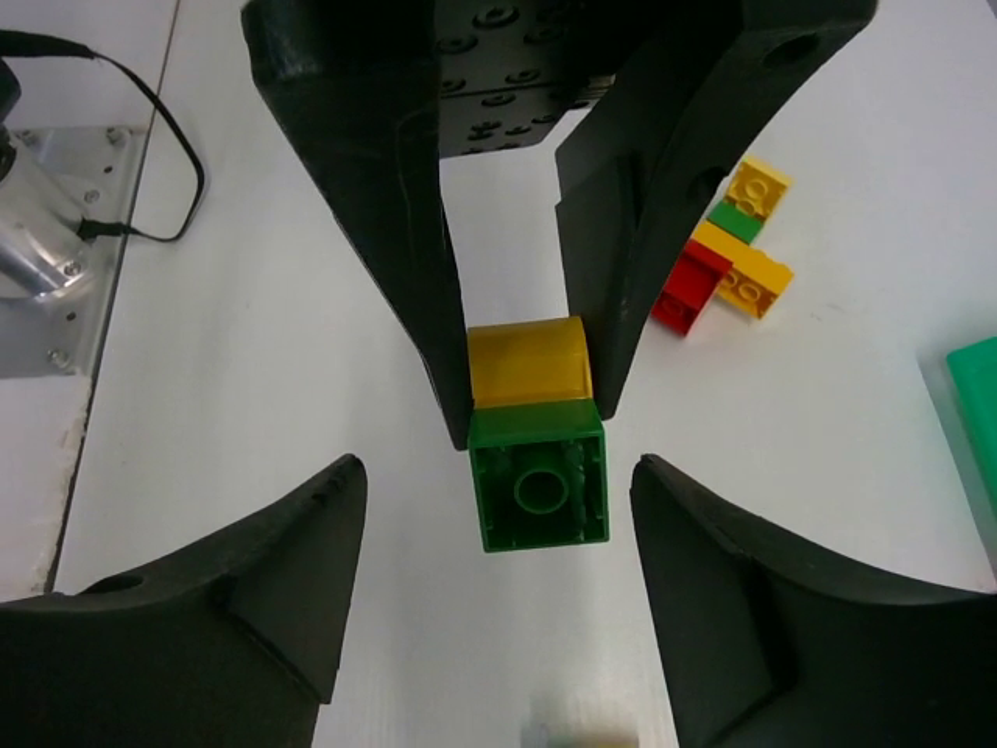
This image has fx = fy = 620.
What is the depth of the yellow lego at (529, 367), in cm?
18.1
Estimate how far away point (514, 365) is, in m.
0.166
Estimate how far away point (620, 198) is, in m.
0.131
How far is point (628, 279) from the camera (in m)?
0.140
